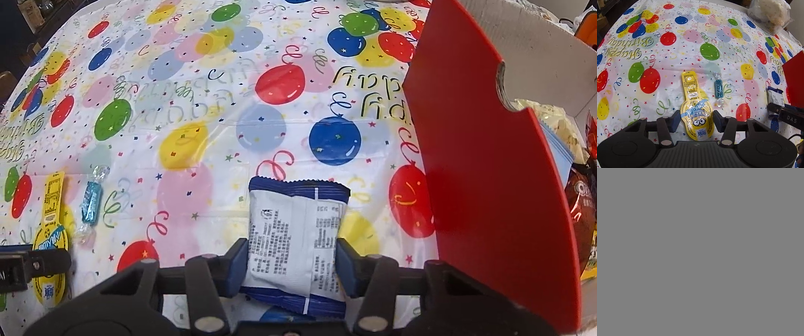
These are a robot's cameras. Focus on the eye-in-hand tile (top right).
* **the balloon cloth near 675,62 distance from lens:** 20.1 centimeters
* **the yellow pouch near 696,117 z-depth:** 15.2 centimeters
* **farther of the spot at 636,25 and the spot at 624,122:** the spot at 636,25
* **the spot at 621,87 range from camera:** 15.8 centimeters
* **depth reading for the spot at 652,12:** 26.0 centimeters
